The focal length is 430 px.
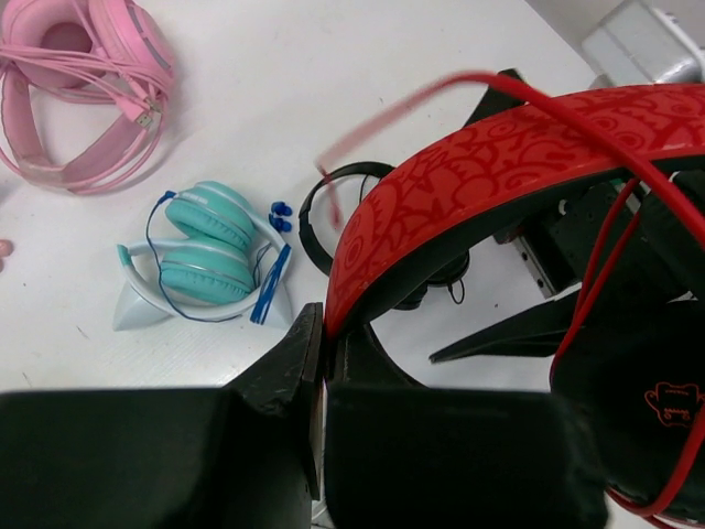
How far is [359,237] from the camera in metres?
0.11

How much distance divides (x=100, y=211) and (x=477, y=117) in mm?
416

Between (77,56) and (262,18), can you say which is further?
(262,18)

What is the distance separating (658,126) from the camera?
8.1 centimetres

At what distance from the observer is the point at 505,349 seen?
9.95 inches

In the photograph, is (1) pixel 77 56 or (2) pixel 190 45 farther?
(2) pixel 190 45

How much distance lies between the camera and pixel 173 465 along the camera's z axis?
0.03 m

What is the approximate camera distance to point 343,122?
540 millimetres

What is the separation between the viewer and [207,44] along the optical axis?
1.771 feet

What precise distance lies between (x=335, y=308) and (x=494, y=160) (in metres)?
0.05

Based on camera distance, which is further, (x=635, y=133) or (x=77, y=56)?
(x=77, y=56)

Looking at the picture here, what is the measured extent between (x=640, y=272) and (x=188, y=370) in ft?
1.34

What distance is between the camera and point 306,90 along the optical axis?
1.783 ft

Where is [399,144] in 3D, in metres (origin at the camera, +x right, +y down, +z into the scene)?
(0.059, -0.155, 0.543)

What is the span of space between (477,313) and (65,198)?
18.86 inches

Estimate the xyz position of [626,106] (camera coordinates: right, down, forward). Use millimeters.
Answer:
(56, -33, 87)

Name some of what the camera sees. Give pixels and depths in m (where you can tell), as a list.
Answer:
- thin red cable (617, 254)
- patterned red headband (496, 165): 0.090 m

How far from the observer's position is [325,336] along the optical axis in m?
0.12
